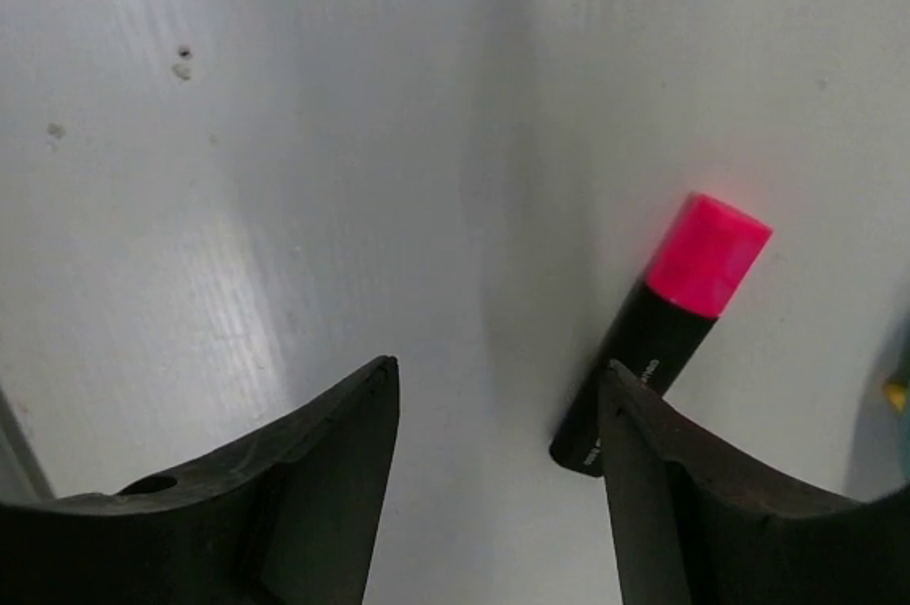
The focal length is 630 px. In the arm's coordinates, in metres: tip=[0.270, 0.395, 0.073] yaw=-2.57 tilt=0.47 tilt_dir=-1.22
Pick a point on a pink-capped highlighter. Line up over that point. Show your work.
Pink-capped highlighter: at (712, 244)
Spot straight below the gripper: (485, 276)
Offset right in the image ≈ 0.067 m
Offset up in the image ≈ 0.013 m
Image right, in the arm's axes = (cos(yaw), sin(yaw)) = (cos(-2.57), sin(-2.57)) = (-0.841, -0.541)
Image up, in the arm's axes = (-sin(yaw), cos(yaw)) = (0.541, -0.841)
Move = offset right × image right + offset up × image up = 0.067 × (-0.841, -0.541) + 0.013 × (0.541, -0.841) = (-0.049, -0.047) m
Goal = tip + move = (0.270, 0.395) + (-0.049, -0.047) = (0.221, 0.348) m
Length of the move = √((-0.049)² + (-0.047)²) = 0.068 m
Lined up to begin with (within 0.02 m)? 0.068 ≥ 0.02, so no
